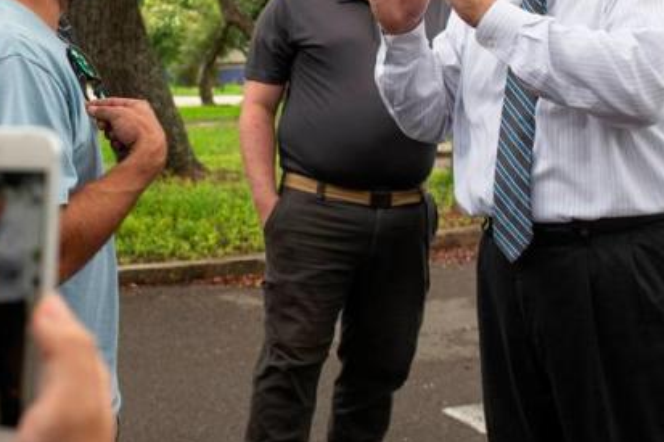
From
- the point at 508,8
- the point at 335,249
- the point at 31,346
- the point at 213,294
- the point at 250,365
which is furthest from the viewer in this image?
the point at 213,294

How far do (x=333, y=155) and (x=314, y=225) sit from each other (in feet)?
0.89

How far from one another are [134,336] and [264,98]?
2441 millimetres

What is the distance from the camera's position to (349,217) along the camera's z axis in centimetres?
390

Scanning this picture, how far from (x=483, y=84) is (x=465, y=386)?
9.14 feet

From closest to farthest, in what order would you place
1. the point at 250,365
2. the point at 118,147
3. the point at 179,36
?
the point at 118,147 → the point at 250,365 → the point at 179,36

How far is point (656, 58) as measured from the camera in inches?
104

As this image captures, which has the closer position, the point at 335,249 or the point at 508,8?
the point at 508,8

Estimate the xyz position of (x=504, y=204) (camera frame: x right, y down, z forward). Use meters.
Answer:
(0.45, -0.05, 2.80)

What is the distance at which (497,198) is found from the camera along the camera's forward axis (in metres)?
2.82

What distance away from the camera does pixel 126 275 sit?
7450mm

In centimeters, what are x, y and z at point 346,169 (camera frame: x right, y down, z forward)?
(5, -19, 390)

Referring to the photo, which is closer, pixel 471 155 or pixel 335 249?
pixel 471 155

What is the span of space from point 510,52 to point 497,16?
103mm

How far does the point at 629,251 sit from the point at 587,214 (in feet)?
0.44

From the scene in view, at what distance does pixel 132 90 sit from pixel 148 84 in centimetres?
40

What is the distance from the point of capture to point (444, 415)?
508 centimetres

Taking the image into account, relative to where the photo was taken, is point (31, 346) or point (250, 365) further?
point (250, 365)

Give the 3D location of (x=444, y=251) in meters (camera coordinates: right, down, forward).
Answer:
(0.90, 0.24, 8.71)

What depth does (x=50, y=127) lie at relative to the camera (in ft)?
6.80

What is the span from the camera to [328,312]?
391cm

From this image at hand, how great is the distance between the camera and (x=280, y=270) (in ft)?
12.9

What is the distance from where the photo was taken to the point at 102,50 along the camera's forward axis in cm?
1067
